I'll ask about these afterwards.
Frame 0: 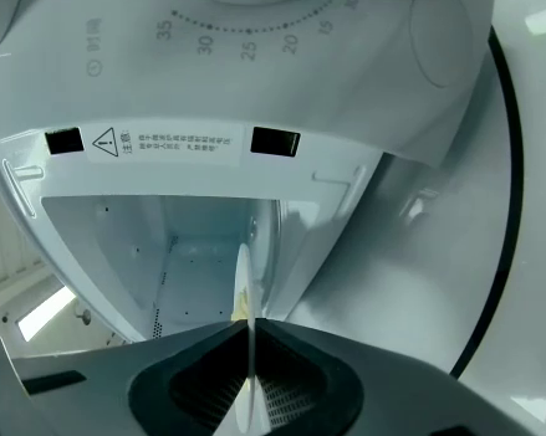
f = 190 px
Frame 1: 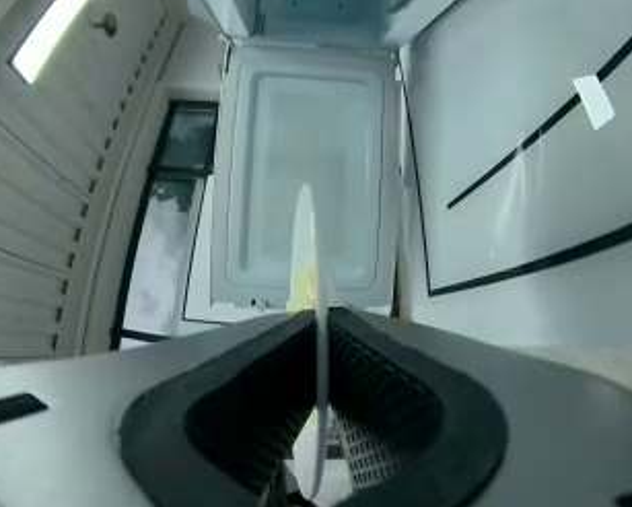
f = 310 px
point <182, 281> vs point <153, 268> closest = point <182, 281>
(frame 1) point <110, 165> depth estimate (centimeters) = 263
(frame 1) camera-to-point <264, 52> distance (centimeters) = 35
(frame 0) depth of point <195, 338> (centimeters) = 7
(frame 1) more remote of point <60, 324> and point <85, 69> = point <60, 324>
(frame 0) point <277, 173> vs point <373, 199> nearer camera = point <277, 173>
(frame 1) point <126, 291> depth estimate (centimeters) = 280
